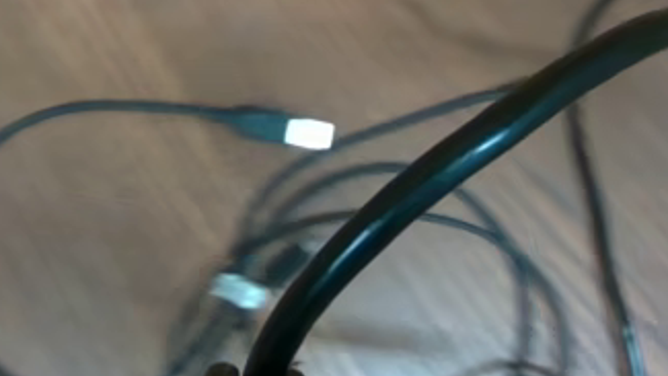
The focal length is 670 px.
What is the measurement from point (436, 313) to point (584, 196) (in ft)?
0.296

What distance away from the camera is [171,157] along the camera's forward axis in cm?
30.2

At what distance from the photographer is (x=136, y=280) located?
0.958 ft

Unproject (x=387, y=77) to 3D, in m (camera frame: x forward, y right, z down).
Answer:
(0.321, 0.025, -0.053)

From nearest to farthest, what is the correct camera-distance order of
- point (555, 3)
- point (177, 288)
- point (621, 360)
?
point (177, 288), point (621, 360), point (555, 3)

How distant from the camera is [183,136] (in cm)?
30.4

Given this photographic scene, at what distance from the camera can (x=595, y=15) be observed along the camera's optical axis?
0.340 metres

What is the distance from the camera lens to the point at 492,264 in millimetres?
314

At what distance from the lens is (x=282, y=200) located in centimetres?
30.6

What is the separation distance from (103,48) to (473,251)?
0.646 feet

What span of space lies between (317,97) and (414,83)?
0.047 metres

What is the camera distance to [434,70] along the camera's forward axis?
325 millimetres

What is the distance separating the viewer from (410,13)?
1.076 ft

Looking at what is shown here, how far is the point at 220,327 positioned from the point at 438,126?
0.137 meters

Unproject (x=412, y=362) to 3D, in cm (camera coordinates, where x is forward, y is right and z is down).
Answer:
(30.2, 3.4, 7.7)

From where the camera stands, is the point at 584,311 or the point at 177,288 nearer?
the point at 177,288

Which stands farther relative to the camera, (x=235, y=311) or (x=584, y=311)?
(x=584, y=311)

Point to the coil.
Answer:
(430, 340)
